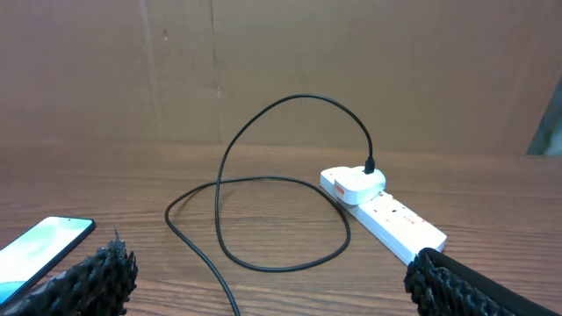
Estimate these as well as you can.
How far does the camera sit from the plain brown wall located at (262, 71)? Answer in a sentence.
Seen from the camera, the plain brown wall located at (262, 71) lies at a depth of 579 mm.

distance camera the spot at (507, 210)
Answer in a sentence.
From where the picture was taken, the spot at (507, 210) is about 427 mm away.

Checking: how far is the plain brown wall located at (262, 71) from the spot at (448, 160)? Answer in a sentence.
The estimated distance from the spot at (448, 160) to the plain brown wall located at (262, 71) is 418 mm.

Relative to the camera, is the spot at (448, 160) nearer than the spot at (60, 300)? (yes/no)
No.

